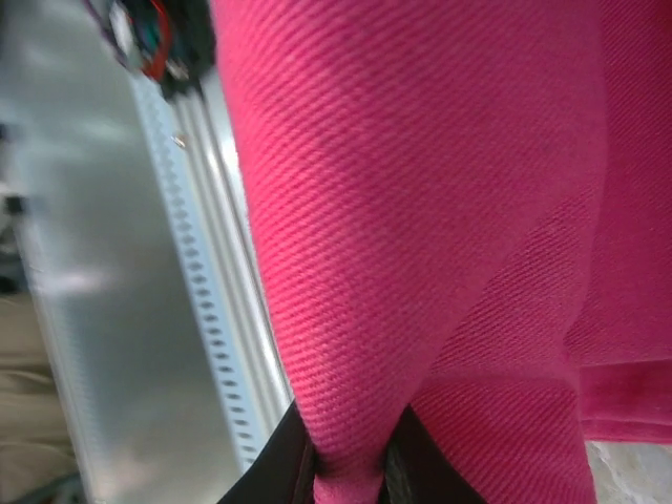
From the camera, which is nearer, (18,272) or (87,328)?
(87,328)

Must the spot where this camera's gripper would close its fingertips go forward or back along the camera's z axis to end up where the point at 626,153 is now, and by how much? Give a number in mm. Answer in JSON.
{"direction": "forward", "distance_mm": 33}

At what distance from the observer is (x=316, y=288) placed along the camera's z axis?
0.068 m

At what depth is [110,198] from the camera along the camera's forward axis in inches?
16.26

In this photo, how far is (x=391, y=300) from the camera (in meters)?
0.069

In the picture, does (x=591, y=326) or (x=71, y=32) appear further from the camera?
(x=71, y=32)

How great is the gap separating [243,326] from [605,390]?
0.230m

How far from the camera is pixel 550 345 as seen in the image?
107 mm

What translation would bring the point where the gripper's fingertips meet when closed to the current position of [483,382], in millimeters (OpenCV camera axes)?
(33, -4, 4)

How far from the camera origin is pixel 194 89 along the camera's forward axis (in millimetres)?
300

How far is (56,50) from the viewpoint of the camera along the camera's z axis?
44.5 centimetres

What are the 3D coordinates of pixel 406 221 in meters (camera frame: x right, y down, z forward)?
(0.011, -0.005, 0.069)

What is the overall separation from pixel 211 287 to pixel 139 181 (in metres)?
0.131

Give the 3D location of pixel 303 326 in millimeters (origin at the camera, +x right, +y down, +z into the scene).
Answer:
(-6, 12, 70)

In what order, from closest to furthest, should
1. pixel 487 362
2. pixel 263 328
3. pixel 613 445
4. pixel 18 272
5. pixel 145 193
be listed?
pixel 487 362, pixel 613 445, pixel 263 328, pixel 145 193, pixel 18 272

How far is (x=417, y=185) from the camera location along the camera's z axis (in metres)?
0.069

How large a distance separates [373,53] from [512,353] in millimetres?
77

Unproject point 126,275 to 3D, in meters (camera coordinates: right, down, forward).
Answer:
(-0.217, 0.023, 0.417)

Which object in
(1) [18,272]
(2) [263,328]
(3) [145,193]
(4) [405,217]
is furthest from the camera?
(1) [18,272]

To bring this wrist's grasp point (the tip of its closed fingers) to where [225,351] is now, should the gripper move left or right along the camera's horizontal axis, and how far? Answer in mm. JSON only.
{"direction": "left", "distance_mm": 93}

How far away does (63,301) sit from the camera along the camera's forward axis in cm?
54.6

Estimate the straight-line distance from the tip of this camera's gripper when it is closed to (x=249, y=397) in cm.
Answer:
24.2

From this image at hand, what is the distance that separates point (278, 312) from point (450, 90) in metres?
0.048

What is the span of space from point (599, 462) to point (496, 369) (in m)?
0.114

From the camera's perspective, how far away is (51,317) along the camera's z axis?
0.587 meters
